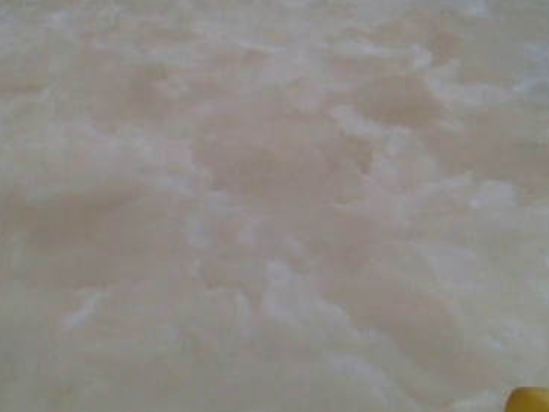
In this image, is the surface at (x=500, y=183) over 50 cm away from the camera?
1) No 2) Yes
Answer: 1
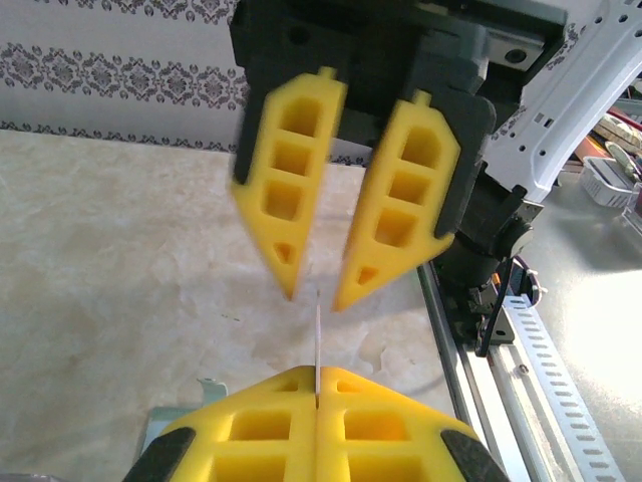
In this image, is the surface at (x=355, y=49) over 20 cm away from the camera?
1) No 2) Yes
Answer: 1
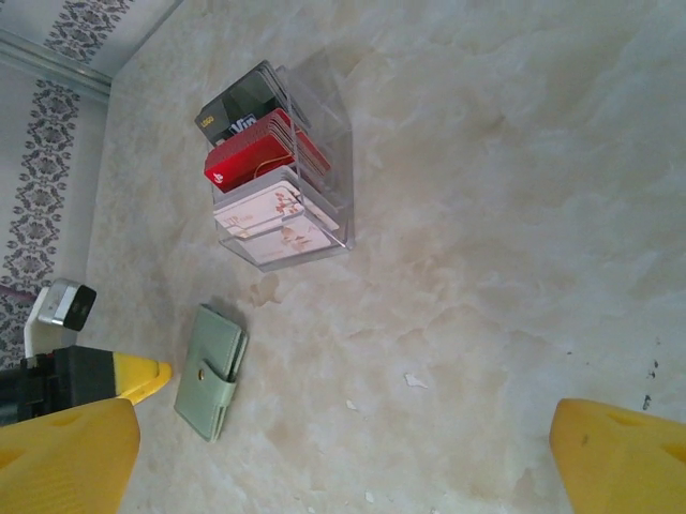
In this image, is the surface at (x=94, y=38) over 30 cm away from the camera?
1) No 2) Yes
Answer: 2
